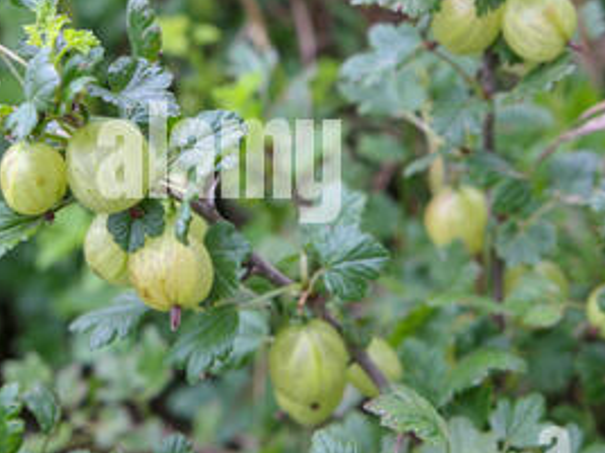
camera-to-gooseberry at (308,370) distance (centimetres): 32.3
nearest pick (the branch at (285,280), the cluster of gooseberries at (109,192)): cluster of gooseberries
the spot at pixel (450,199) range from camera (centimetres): 38.1
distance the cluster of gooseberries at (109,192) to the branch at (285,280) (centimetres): 6.1
